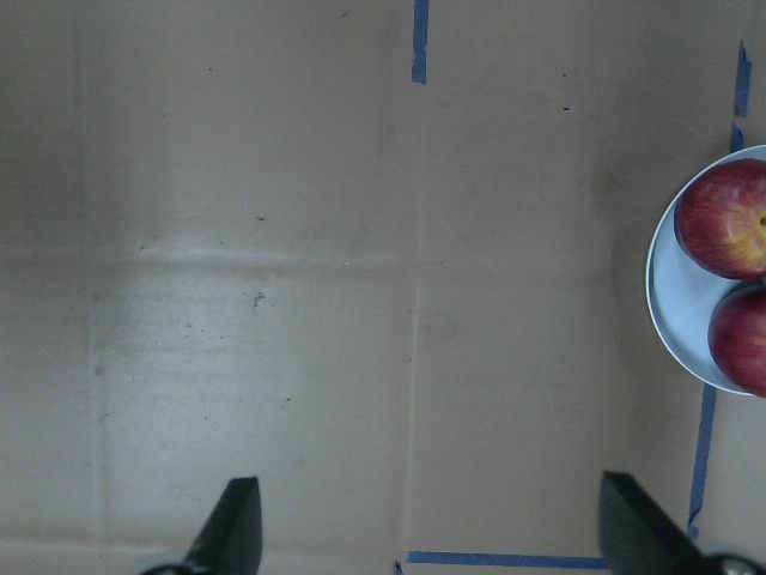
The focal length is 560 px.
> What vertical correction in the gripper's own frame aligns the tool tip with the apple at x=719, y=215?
84 millimetres up
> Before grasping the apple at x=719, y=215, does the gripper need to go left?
No
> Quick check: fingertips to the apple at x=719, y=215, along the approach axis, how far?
About 201 millimetres
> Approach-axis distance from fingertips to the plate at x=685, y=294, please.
About 262 millimetres
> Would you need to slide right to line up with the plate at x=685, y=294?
Yes
